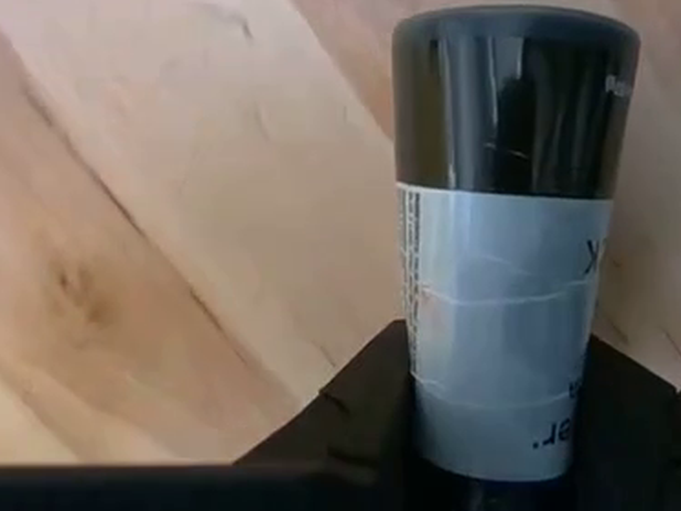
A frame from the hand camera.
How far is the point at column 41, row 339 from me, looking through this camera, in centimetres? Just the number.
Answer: 12.1
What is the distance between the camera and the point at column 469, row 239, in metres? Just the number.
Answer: 0.072
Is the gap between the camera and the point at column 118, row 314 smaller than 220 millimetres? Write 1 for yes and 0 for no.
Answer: 1
